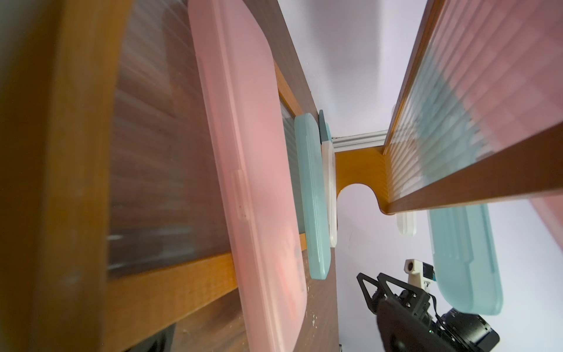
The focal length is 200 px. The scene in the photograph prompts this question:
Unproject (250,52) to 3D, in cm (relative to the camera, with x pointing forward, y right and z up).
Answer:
(13.6, -2.2, 8.9)

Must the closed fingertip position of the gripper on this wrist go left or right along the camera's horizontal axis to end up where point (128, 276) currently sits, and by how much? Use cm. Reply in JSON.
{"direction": "left", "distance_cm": 6.4}

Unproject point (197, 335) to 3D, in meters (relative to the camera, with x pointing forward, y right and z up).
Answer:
(0.117, -0.050, -0.080)

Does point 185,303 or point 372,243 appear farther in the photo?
point 372,243

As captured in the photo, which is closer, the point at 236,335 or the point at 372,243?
the point at 236,335

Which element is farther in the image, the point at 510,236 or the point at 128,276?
the point at 510,236

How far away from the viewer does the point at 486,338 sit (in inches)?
14.18

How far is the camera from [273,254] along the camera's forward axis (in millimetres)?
127

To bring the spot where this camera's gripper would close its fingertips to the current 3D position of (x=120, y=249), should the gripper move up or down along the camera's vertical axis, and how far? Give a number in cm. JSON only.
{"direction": "up", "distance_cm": 2.8}

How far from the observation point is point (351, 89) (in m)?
0.549

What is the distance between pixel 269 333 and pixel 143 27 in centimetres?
16.2

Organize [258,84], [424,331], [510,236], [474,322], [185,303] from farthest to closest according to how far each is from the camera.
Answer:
[510,236], [474,322], [258,84], [185,303], [424,331]

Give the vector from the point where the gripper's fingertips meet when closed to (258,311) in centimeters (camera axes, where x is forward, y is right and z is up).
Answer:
(1.7, -1.4, -1.3)

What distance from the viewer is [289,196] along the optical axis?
0.173 metres

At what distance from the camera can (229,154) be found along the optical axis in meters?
0.113

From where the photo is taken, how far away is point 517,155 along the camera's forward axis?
3.73 inches

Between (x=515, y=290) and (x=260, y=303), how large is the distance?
814 mm

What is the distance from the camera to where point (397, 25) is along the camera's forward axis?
366 mm

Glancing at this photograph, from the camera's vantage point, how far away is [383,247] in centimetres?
68.2

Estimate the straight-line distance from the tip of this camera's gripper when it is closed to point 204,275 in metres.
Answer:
0.044

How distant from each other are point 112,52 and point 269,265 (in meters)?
0.119

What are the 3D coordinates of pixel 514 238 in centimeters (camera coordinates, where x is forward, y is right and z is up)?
(55.9, 65.9, -12.4)

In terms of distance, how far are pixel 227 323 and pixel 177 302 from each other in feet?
0.216

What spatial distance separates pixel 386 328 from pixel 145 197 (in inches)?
4.64

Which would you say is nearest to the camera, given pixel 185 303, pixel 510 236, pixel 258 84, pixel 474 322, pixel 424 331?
pixel 424 331

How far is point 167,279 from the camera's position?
0.088 m
